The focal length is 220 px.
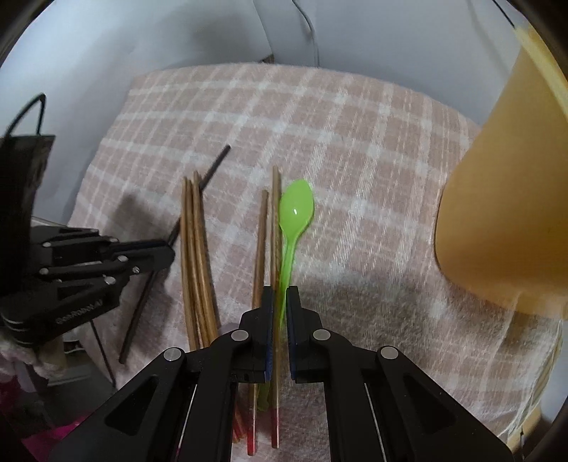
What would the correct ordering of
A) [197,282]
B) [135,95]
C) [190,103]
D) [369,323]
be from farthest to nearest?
[135,95] > [190,103] > [197,282] > [369,323]

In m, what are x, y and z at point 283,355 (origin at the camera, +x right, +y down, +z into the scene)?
(0.003, 0.079, 0.129)

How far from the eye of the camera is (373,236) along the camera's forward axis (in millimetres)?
132

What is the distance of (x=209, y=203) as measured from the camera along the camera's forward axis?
0.16 metres

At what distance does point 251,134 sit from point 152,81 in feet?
0.79

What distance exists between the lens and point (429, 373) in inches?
4.00

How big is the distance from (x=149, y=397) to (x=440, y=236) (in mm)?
168

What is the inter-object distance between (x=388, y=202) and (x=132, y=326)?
238mm

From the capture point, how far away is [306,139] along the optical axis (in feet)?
0.51

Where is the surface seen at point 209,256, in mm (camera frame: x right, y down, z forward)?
(-51, 15, 154)

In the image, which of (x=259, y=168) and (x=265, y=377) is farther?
(x=259, y=168)

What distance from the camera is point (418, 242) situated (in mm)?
125

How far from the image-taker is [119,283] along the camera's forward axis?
0.353 ft

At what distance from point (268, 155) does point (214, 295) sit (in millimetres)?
112

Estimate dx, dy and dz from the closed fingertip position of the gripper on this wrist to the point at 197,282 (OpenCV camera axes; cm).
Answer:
(-6.0, -0.3, 1.6)

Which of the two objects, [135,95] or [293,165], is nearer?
[293,165]

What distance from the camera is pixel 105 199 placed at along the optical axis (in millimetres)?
202

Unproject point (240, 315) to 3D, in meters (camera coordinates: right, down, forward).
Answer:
(-0.027, 0.054, 0.140)

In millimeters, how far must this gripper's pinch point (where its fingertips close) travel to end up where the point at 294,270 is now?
19

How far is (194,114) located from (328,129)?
0.14 meters

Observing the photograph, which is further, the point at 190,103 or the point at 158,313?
the point at 190,103

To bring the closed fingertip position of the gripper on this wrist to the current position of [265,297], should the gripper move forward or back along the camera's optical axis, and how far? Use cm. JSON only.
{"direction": "back", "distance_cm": 2.4}

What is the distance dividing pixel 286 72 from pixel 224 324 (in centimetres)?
23.4

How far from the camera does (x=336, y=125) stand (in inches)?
6.03

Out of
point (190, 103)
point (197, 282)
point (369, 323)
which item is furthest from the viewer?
point (190, 103)

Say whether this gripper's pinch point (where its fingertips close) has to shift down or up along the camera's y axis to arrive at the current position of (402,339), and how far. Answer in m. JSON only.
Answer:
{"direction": "down", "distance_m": 0.031}

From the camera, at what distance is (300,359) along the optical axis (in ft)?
0.23
